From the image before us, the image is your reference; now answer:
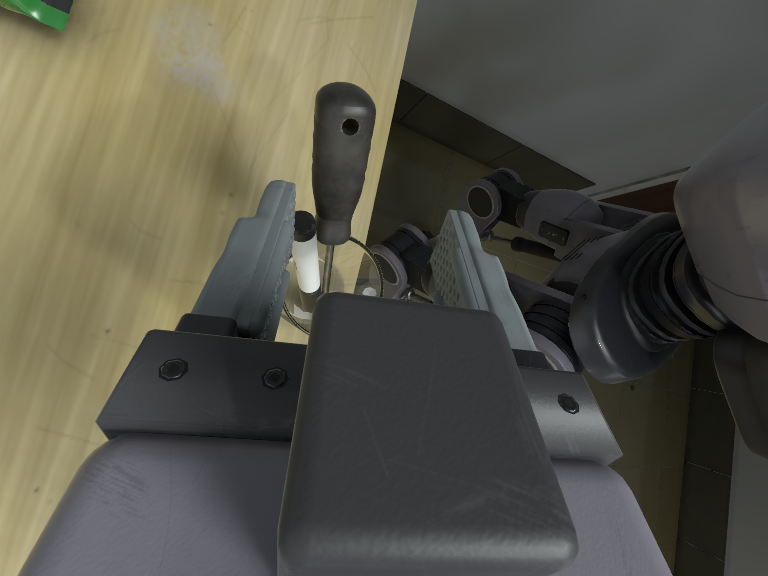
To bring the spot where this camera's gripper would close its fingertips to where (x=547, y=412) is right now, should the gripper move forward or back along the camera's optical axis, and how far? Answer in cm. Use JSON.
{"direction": "back", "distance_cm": 8.2}

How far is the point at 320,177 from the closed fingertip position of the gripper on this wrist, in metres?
0.07

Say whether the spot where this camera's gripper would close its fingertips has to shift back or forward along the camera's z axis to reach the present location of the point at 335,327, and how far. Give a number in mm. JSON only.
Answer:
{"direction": "back", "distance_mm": 105}

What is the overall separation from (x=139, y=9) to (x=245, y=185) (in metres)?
0.16

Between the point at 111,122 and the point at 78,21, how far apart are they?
0.08 metres

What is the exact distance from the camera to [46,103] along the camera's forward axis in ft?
0.88

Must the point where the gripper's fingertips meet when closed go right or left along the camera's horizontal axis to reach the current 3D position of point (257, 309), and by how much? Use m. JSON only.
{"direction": "left", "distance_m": 0.026}

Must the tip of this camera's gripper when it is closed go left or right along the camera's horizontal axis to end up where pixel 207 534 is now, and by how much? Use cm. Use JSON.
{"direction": "left", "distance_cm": 1.7}

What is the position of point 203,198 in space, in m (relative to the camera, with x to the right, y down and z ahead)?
(-0.156, -0.078, 0.312)

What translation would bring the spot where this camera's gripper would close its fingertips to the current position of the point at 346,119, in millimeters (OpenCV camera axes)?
(-13, -58, 27)

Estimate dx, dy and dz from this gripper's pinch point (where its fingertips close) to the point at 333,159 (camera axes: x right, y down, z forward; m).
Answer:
(-0.021, -0.043, 0.043)

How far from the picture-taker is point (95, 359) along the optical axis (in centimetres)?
27.7

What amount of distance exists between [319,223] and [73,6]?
265 mm

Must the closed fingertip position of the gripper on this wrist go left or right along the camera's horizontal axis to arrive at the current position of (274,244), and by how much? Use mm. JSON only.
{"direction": "left", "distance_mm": 27}

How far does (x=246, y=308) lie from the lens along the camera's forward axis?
0.298ft

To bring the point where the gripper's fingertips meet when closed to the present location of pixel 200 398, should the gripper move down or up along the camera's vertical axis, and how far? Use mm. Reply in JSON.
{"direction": "down", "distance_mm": 47}

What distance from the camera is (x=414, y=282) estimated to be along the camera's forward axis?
2.494 ft

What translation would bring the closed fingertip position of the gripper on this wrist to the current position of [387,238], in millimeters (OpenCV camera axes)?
(14, -79, 615)

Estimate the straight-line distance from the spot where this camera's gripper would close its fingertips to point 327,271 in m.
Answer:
0.13

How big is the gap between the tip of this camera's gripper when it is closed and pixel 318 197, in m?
0.08
